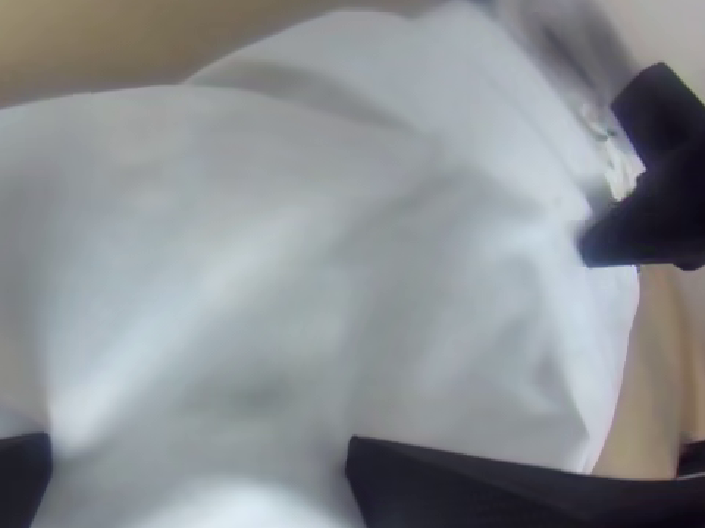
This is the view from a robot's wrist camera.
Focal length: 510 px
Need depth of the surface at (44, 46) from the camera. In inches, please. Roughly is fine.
It's about 7 in away.
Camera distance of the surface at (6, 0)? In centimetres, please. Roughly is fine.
About 18 cm from the camera.
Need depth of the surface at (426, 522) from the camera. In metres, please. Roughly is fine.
Depth: 0.08 m.
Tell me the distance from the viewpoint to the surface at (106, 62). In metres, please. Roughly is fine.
About 0.20 m.
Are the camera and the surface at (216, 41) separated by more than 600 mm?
No.
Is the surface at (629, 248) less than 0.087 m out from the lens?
No.
